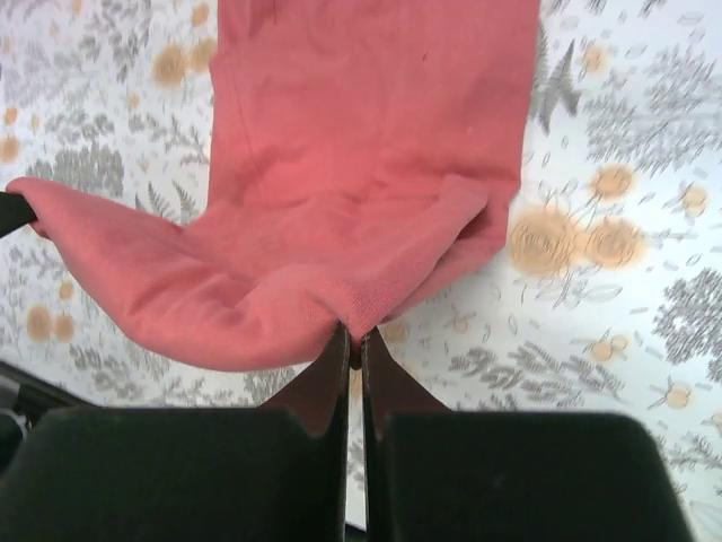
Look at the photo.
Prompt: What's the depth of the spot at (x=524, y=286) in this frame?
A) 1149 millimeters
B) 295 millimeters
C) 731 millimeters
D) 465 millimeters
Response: B

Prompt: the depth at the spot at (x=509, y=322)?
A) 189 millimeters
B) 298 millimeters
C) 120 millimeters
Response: B

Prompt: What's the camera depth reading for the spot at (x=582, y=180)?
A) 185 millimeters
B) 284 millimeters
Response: B

